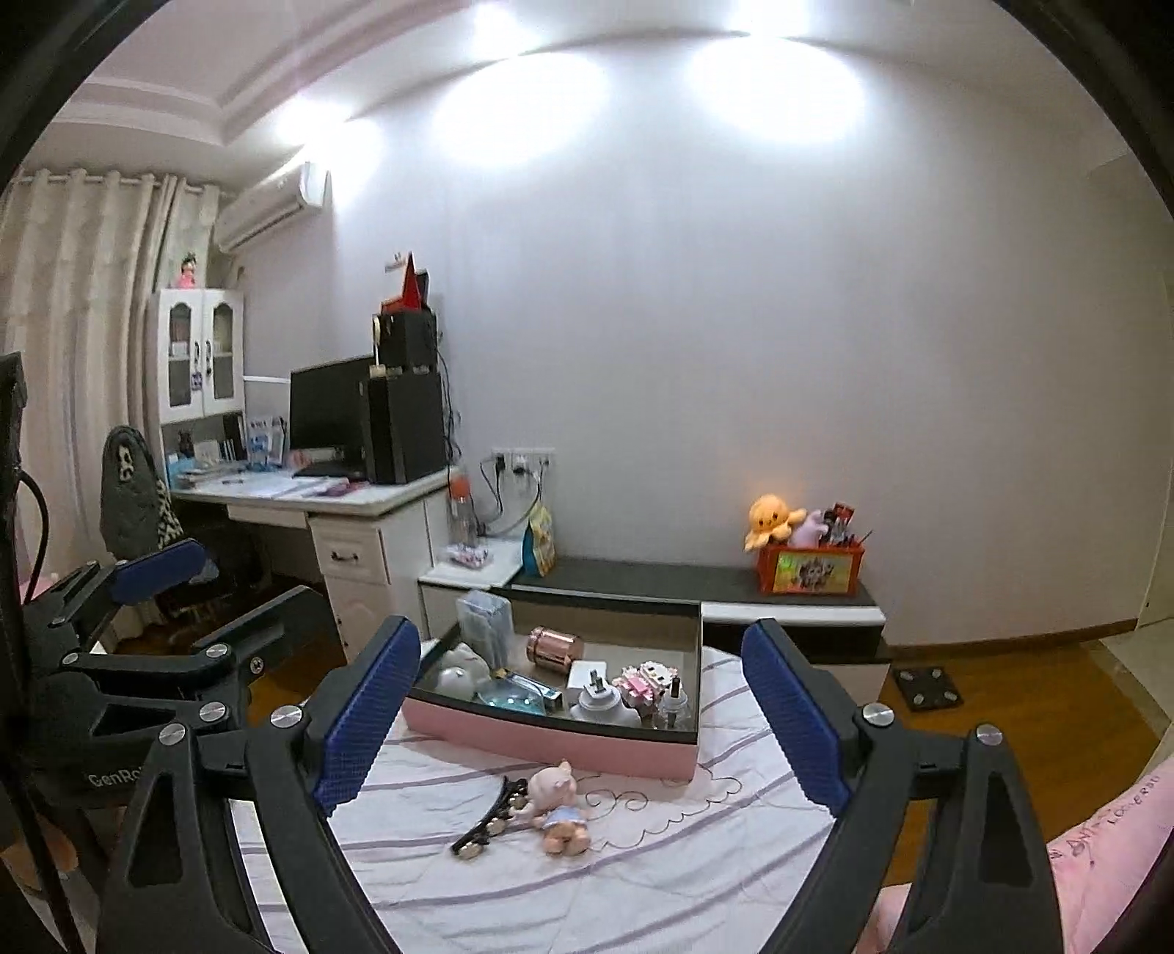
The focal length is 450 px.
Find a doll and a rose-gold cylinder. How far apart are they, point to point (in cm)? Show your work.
Doll: pixel (552, 813), depth ≈ 27.7 cm
Rose-gold cylinder: pixel (552, 650), depth ≈ 46.6 cm
Offset across the image ≈ 7.2 cm
Depth offset = 46.6 - 27.7 = 18.9 cm
Distance = √(offset across the image² + depth offset²) = √(7.2² + 18.9²) = 20.2 cm
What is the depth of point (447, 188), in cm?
140.9
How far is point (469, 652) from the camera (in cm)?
43.7
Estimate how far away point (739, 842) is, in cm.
24.6
